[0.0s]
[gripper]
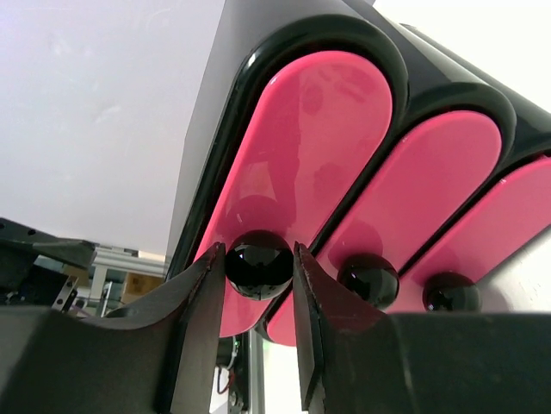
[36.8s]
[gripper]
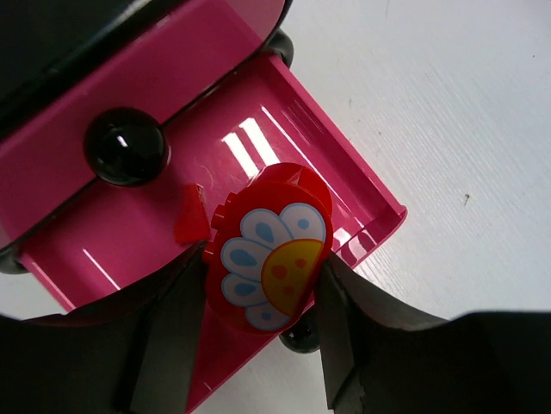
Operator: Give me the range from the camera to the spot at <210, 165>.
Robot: 207 mm.
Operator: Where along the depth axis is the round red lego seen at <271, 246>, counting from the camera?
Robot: 121 mm.
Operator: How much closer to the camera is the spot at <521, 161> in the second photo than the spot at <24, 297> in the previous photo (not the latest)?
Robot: 59 mm.
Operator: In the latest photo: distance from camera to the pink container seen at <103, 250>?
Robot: 202 mm.
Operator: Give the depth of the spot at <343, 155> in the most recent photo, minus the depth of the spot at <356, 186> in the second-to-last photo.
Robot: 45 mm.
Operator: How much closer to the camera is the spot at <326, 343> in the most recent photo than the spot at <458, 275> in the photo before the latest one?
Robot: 82 mm.
